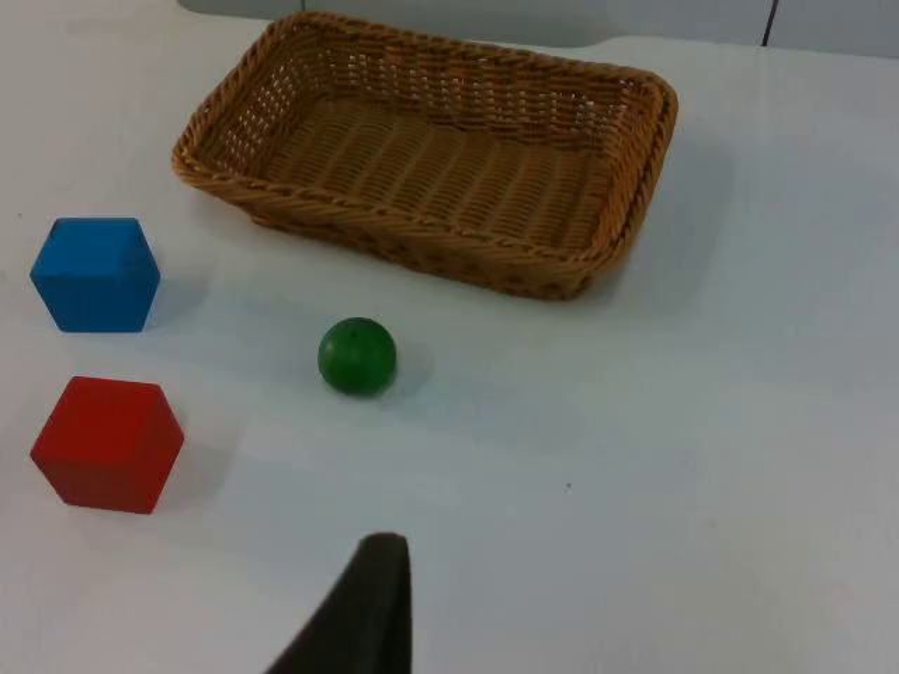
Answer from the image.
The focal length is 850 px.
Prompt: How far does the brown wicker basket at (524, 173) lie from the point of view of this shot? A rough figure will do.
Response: 599 millimeters

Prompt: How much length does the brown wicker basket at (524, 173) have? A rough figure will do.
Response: 302 millimeters

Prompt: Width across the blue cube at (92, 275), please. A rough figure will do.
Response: 77 millimeters

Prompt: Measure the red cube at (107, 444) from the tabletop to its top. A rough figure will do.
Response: 48 millimeters

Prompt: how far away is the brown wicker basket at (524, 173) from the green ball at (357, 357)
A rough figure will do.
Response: 214 millimeters

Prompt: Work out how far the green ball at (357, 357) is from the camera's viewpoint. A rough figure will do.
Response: 463 millimeters

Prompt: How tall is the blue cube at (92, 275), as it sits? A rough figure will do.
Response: 50 millimeters

